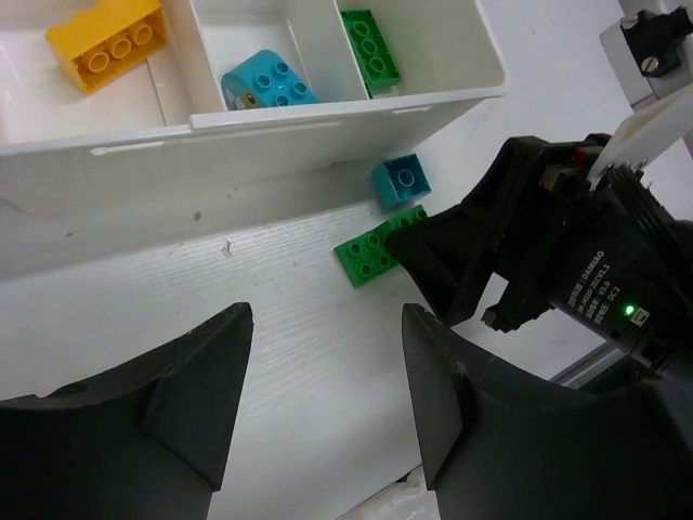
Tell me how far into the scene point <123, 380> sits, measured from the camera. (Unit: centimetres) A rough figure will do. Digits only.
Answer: 8
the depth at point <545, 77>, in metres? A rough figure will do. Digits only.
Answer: 0.43
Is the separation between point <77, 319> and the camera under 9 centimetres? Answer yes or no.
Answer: No
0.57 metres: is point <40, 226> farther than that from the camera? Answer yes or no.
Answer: No
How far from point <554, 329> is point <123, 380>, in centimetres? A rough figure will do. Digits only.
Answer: 36
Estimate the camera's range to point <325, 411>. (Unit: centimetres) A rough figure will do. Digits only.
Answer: 27
